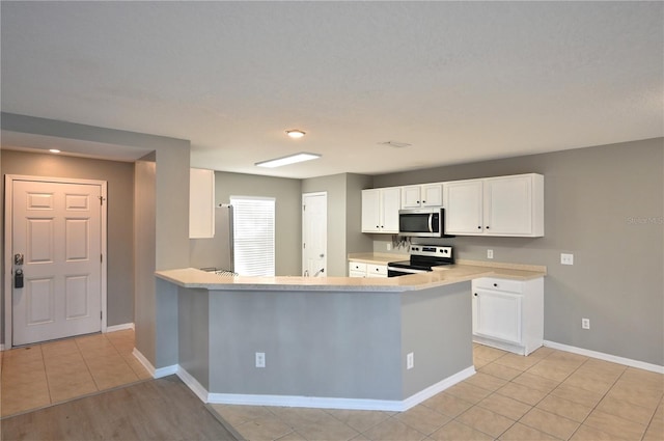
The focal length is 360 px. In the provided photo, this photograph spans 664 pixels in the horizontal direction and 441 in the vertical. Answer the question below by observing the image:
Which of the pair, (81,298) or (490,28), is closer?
(490,28)

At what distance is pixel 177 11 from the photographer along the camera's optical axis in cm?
149

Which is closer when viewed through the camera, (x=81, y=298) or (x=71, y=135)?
(x=71, y=135)

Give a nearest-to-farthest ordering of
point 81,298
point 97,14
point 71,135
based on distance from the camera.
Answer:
point 97,14 → point 71,135 → point 81,298

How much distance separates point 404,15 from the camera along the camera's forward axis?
1516 mm

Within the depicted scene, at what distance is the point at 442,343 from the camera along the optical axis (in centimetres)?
325

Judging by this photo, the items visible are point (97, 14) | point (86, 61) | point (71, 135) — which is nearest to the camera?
point (97, 14)

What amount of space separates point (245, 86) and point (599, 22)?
1.85 m

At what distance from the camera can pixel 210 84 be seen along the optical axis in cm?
226

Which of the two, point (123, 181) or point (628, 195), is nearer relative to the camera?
point (628, 195)

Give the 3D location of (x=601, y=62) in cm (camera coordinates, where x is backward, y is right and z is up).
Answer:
(-197, 145, 85)

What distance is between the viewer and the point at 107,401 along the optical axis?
304 cm

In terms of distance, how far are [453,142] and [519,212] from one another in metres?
1.34

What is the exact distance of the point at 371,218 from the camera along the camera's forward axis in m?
6.29

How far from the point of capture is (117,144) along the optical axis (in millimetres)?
3346

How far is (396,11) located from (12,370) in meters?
4.65

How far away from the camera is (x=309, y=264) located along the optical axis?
6.99 metres

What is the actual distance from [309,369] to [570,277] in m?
3.28

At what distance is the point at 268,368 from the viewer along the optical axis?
2.99m

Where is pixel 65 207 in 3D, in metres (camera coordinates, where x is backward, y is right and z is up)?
(-4.61, -3.36, 0.17)

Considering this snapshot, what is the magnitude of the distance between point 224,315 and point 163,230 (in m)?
1.18

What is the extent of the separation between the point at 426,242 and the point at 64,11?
5162 mm

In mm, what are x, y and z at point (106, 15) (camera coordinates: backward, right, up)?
(-1518, -939, 855)
